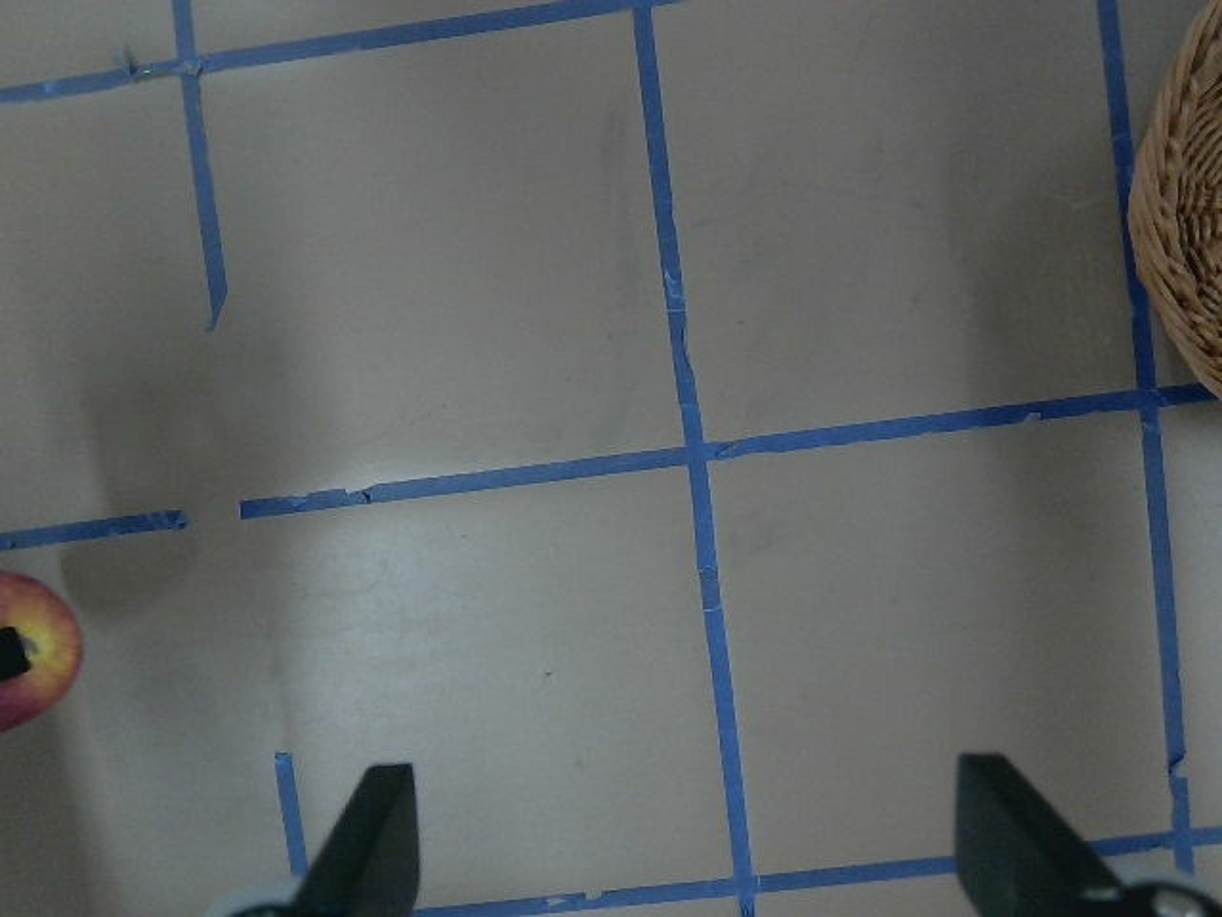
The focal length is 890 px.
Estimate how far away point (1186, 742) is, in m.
0.471
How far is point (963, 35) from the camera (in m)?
0.453
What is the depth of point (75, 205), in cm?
48.0
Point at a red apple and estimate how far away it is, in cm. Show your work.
Position in the image: (41, 635)
Endpoints: (41, 583), (41, 711)
Size in the image = 711 - 583 = 128 px
Real size ~ 6.1 cm
Distance = focal length * real size / size in the image = 890 * 6.1 / 128 = 42.4 cm
